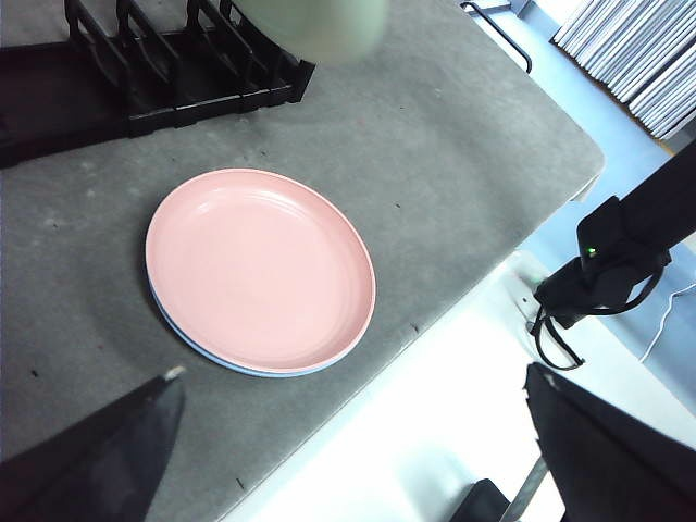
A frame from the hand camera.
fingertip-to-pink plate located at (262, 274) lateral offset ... left by 3.4 in
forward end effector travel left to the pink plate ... 12.3 in
